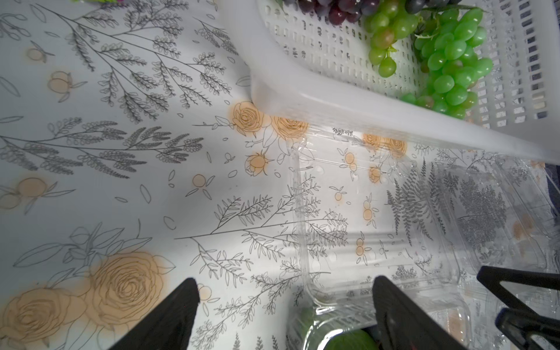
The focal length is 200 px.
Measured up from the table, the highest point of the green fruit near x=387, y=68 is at 2.6 cm.
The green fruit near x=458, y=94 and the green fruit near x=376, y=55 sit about 10.0 cm from each other.
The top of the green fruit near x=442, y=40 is 5.5 cm above the table.
